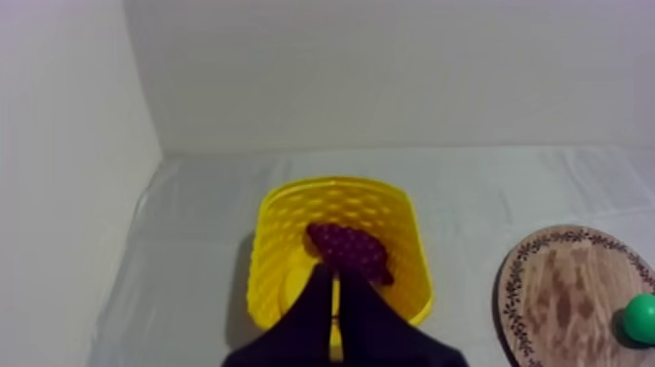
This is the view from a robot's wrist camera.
Operator: What's the length of the vector from the yellow basket near column 278, row 244 to the spot at column 147, row 37 (cm)?
Robot: 43.6cm
Operator: What's the length of the vector from the spot at column 143, row 87 to the spot at column 114, row 272 (cm)?
Robot: 34.6cm
Operator: What's the length of the vector from the spot at column 436, row 235 to the spot at column 78, row 128 (cm)?
Robot: 54.6cm
Operator: What's the length of the vector from the spot at column 406, row 173 to the spot at column 365, row 34 (cm)?
Robot: 25.1cm
